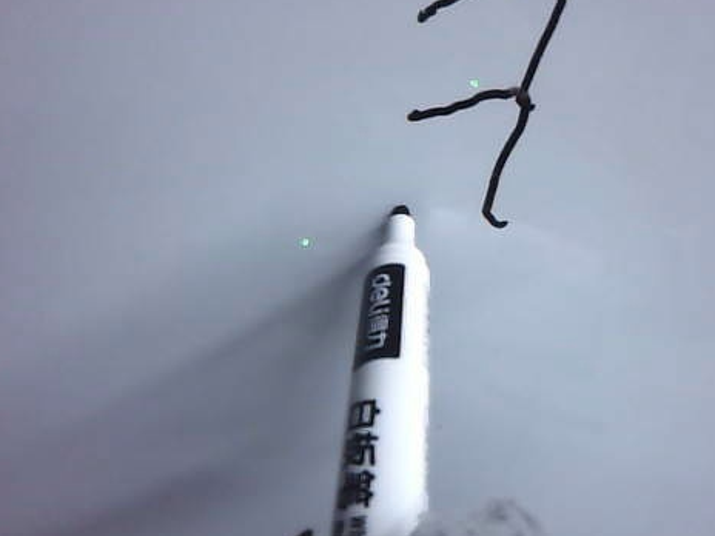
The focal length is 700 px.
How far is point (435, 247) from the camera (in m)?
0.173
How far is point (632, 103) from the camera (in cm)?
14.8
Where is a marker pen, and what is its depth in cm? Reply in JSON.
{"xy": [379, 501], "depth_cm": 10.1}
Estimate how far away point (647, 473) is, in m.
0.170
